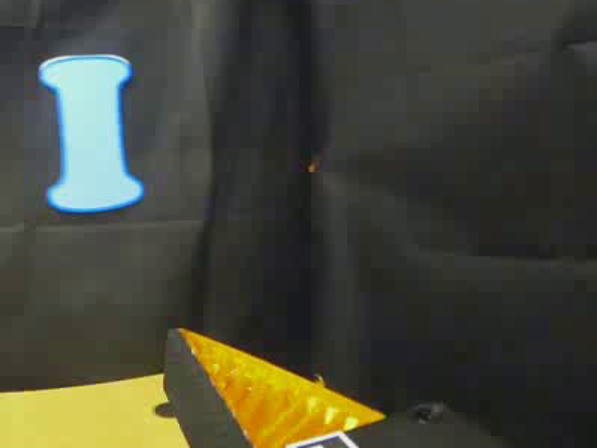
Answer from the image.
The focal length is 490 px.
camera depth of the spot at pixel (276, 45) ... 103.5 centimetres.
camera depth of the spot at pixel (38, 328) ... 72.4 centimetres.
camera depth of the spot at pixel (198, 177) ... 89.2 centimetres.
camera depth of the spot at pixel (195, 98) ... 88.5 centimetres.
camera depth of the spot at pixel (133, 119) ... 81.0 centimetres.
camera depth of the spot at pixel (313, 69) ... 113.3 centimetres.
